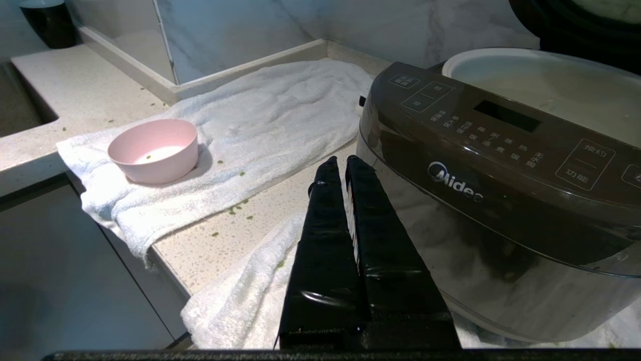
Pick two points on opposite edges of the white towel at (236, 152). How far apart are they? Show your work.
Real span ~ 45.7 cm
Edges: (83, 208), (355, 109)
Span in pixels = sqrt((355 - 83)**2 + (208 - 109)**2) = 289 px
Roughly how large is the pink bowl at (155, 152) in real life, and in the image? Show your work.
Real span ~ 12.0 cm
Edges: (112, 161), (197, 144)
Span in pixels = sqrt((197 - 112)**2 + (161 - 144)**2) = 87 px
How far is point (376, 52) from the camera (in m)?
0.742
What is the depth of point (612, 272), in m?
0.174
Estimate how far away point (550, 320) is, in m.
0.212
